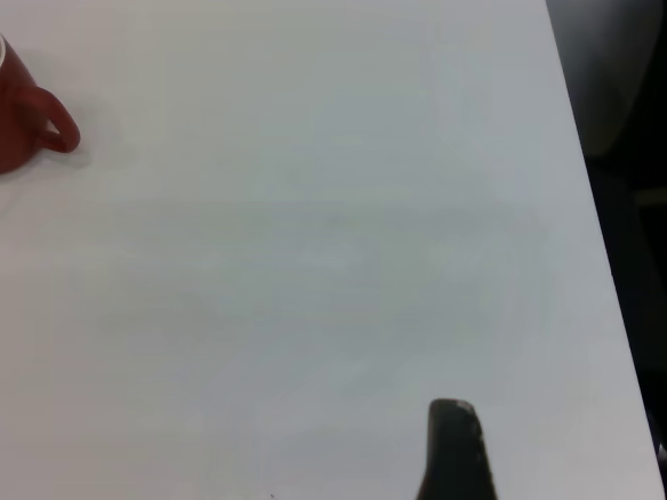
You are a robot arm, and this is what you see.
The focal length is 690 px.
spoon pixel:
No spoon visible.
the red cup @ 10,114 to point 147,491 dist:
0.279 meters.
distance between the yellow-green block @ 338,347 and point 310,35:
No yellow-green block in this image.
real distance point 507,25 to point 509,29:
0.005 meters.
